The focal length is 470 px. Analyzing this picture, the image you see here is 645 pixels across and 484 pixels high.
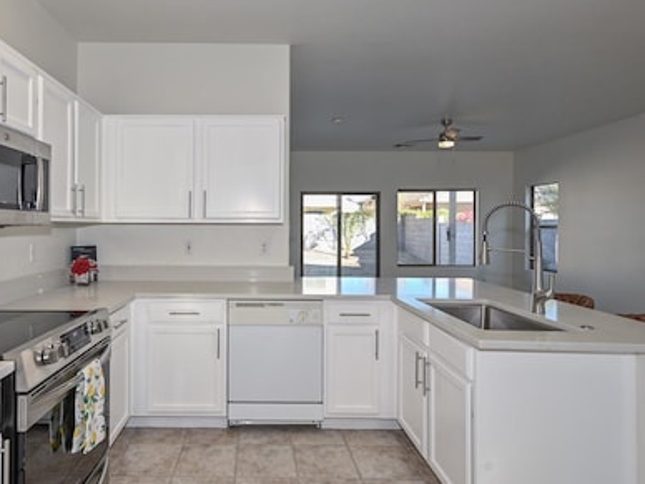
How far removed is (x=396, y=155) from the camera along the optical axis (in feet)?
29.4

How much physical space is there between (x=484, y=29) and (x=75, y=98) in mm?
2785

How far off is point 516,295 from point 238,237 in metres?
1.94

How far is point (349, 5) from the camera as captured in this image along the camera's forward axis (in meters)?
2.96

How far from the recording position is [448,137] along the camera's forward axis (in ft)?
18.6

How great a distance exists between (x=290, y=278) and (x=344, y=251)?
5.41m

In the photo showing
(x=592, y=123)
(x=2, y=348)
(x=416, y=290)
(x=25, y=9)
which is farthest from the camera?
(x=592, y=123)

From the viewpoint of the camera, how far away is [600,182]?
285 inches

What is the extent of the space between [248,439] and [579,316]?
1.94 meters

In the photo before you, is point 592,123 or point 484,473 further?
point 592,123

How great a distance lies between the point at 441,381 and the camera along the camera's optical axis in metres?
2.40

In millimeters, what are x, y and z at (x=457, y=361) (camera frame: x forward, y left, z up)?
(2201, -567, -517)

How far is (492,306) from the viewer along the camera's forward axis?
296 cm

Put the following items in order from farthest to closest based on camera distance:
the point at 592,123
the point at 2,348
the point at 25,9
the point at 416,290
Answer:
1. the point at 592,123
2. the point at 416,290
3. the point at 25,9
4. the point at 2,348

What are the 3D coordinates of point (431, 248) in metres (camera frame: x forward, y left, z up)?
(9.22, -1.93, -0.11)

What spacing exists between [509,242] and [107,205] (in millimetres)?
8017

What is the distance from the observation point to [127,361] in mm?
2751

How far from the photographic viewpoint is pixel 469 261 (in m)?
9.38

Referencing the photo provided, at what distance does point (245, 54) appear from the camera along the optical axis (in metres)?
3.53

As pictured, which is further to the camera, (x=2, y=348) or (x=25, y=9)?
(x=25, y=9)

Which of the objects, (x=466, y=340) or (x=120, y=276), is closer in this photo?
(x=466, y=340)

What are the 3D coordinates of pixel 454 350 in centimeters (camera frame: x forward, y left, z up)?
(225, -56, -48)

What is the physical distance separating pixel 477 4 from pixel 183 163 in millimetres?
2115
